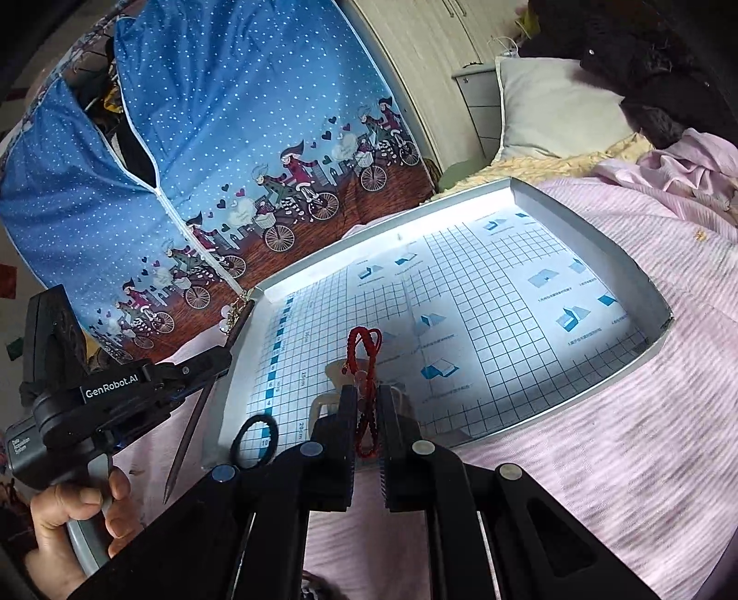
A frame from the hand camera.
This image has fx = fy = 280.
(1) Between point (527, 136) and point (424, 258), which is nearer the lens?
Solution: Point (424, 258)
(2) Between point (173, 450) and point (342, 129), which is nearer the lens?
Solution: Point (173, 450)
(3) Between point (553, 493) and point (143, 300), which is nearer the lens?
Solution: Point (553, 493)
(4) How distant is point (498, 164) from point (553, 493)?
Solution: 55.1 centimetres
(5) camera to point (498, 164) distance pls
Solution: 44.8 centimetres
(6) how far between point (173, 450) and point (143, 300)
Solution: 83.7 centimetres
